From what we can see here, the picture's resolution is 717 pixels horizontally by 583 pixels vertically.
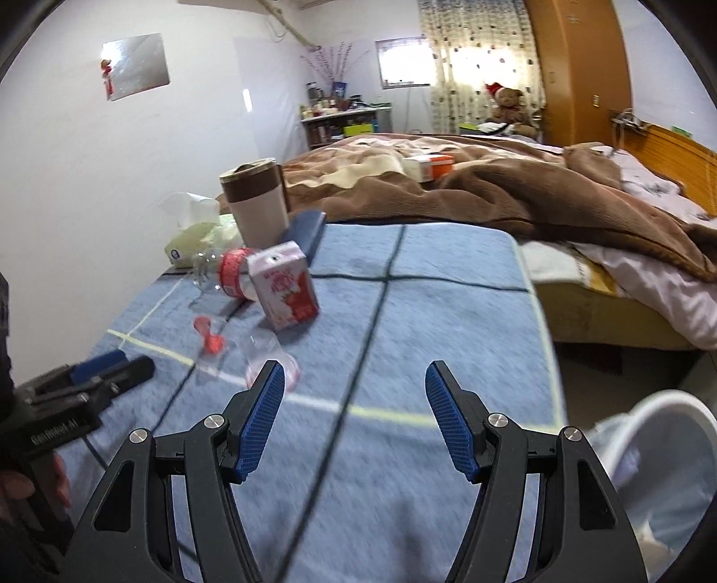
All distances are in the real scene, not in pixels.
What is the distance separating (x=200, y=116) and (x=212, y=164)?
328 mm

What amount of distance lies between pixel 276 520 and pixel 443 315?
0.214m

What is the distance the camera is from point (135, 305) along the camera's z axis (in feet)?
1.179

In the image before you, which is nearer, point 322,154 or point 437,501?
point 437,501

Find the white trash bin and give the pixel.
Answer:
[663, 458]

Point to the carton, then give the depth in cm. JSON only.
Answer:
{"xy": [284, 285], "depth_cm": 24.1}

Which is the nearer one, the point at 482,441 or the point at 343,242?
the point at 482,441

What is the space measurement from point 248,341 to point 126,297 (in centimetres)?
125.2

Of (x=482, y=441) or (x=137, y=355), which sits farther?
(x=137, y=355)

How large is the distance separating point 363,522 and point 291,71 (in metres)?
2.734

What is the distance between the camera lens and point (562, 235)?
464 millimetres

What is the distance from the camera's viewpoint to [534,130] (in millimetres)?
1618

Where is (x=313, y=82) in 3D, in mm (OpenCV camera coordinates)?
(-367, -2070, 2040)

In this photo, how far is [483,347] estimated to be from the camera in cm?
20.6

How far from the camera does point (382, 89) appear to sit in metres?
2.031

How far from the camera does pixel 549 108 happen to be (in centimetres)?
138.4

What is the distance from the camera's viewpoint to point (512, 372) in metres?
0.181

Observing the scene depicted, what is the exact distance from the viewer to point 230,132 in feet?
4.673

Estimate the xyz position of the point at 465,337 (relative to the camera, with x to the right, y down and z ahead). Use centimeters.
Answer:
(9.7, 3.3, 21.8)
